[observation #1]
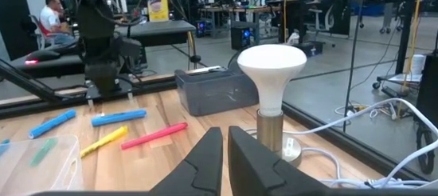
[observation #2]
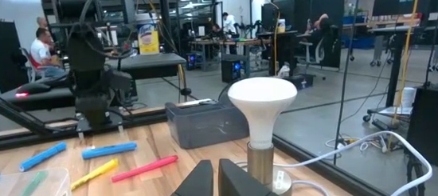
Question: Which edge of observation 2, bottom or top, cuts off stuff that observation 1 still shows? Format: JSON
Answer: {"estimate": "bottom"}

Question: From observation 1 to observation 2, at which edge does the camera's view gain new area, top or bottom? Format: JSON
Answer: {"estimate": "top"}

